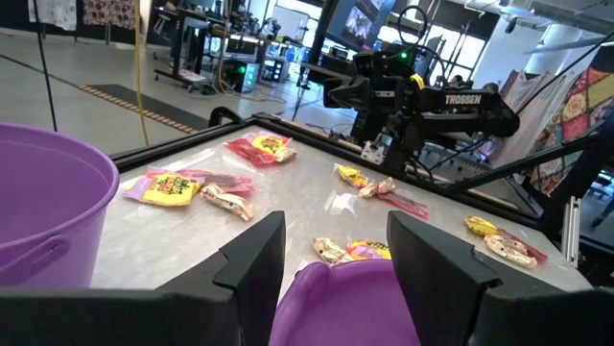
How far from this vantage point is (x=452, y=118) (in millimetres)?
621

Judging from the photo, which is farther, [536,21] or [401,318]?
[536,21]

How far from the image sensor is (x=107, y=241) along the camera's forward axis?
300 mm

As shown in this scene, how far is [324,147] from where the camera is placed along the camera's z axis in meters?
0.769

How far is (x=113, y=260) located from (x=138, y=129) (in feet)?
9.104

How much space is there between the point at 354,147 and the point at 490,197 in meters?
0.360

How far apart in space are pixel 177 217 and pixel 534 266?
1.828 ft

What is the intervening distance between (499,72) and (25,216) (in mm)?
5681

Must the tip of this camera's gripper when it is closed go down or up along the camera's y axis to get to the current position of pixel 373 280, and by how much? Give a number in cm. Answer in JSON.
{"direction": "down", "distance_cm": 3.4}

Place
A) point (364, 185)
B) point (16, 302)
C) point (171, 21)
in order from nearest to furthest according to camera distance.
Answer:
point (16, 302) → point (364, 185) → point (171, 21)

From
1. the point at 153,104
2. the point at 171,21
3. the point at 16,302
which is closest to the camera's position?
the point at 16,302

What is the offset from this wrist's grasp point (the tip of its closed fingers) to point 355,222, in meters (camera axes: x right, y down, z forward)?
(0.061, 0.052, 0.373)

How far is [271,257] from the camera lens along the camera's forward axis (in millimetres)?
84

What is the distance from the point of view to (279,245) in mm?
92

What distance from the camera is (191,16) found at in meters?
4.124

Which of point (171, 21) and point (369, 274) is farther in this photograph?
point (171, 21)

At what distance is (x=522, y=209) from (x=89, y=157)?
87.2cm

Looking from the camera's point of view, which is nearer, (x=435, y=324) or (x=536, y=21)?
(x=435, y=324)

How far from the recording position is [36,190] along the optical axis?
227 mm

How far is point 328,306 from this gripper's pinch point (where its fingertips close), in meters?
0.052

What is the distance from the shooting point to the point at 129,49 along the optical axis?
545.6 cm

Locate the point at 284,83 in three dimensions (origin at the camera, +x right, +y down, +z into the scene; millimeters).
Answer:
(-408, -1515, 5072)

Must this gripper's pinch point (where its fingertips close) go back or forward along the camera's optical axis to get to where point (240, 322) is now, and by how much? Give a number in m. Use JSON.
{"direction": "back", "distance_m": 0.048}

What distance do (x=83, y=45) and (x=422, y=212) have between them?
6.070 meters

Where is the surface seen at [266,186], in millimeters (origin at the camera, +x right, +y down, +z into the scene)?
(-70, 17, 503)

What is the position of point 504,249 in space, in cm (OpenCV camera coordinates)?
(32.8, 12.3, 51.9)

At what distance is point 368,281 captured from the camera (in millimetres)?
158
